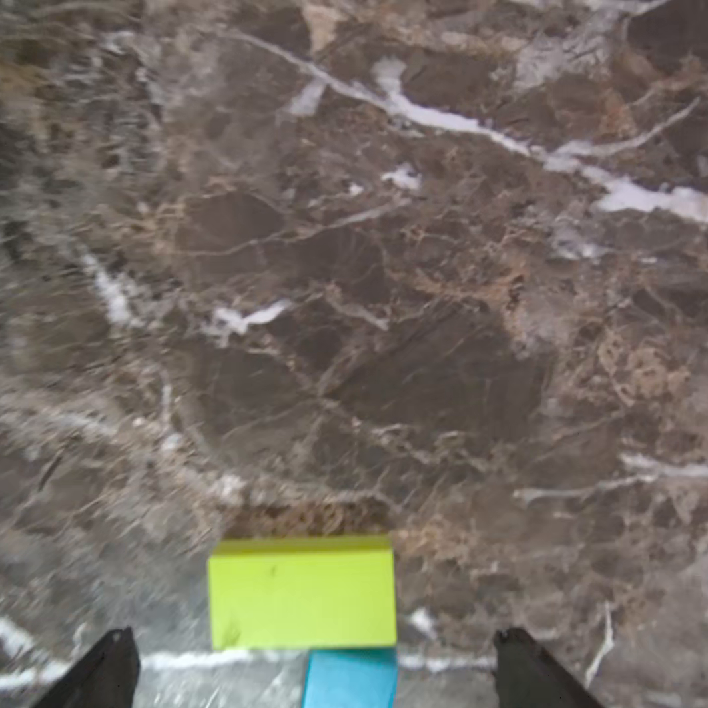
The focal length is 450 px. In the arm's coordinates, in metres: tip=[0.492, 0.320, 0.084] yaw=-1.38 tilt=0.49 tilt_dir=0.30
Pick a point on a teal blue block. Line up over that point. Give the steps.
Teal blue block: pixel (350, 689)
Where the gripper would land: (324, 572)
Offset right in the image ≈ 0.008 m
Offset up in the image ≈ -0.036 m
Image right, in the arm's axes = (cos(yaw), sin(yaw)) = (cos(-1.38), sin(-1.38)) = (0.190, -0.982)
Image up, in the arm's axes = (-sin(yaw), cos(yaw)) = (0.982, 0.190)
Move = offset right * image right + offset up * image up = 0.008 * (0.190, -0.982) + (-0.036) * (0.982, 0.190) = (-0.034, -0.015) m
Goal = tip + move = (0.492, 0.320) + (-0.034, -0.015) = (0.458, 0.305) m
Length of the move = sqrt((-0.034)^2 + (-0.015)^2) = 0.037 m
Lined up before moving (within 0.02 m)? 0.037 >= 0.02, so no
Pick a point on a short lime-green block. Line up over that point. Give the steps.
Short lime-green block: pixel (297, 592)
Where the gripper would land: (324, 572)
Offset right in the image ≈ -0.008 m
Offset up in the image ≈ -0.007 m
Image right, in the arm's axes = (cos(yaw), sin(yaw)) = (cos(-1.38), sin(-1.38)) = (0.190, -0.982)
Image up, in the arm's axes = (-sin(yaw), cos(yaw)) = (0.982, 0.190)
Move = offset right * image right + offset up * image up = -0.008 * (0.190, -0.982) + (-0.007) * (0.982, 0.190) = (-0.008, 0.007) m
Goal = tip + move = (0.492, 0.320) + (-0.008, 0.007) = (0.484, 0.327) m
Length of the move = sqrt((-0.008)^2 + 0.007^2) = 0.011 m
Lined up before moving (within 0.02 m)? 0.011 < 0.02, so yes
